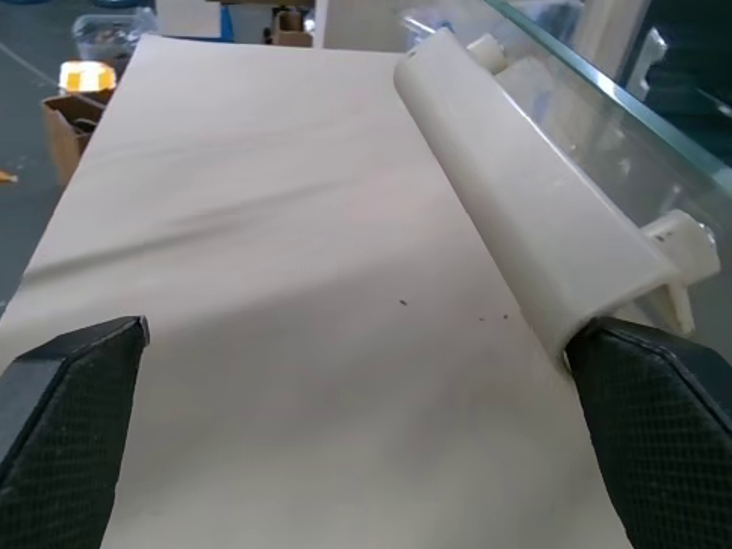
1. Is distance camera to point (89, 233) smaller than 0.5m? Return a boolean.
True
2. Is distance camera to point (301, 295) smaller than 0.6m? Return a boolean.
True
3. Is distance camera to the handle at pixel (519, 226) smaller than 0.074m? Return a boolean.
False
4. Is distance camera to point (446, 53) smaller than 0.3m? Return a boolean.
True
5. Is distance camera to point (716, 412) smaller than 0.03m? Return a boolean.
False
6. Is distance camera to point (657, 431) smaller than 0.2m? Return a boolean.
True
